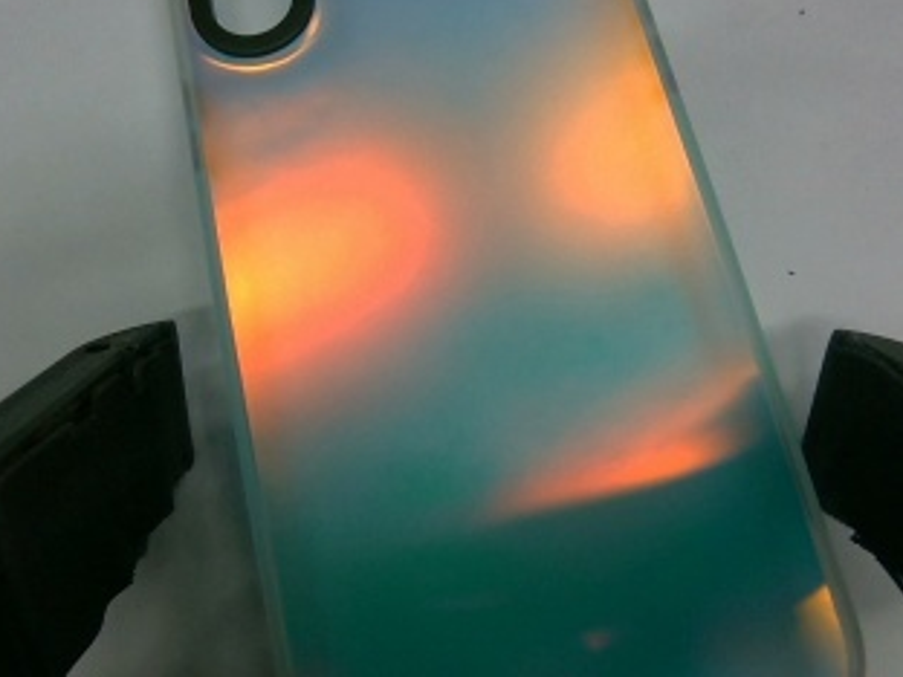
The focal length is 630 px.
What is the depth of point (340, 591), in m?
0.082
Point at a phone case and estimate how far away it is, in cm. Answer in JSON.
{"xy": [528, 490], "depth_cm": 8.4}
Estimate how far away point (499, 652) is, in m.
0.080
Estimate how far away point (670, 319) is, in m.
0.097
